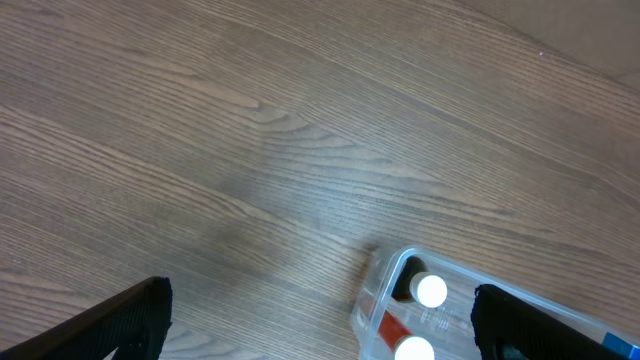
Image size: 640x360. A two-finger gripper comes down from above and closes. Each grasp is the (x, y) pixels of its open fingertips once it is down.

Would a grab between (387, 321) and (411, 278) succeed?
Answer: No

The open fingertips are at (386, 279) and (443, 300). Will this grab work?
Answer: Yes

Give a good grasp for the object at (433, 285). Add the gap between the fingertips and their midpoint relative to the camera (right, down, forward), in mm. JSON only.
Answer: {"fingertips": [[406, 306], [428, 260]], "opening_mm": 51, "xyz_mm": [98, 105, 332]}

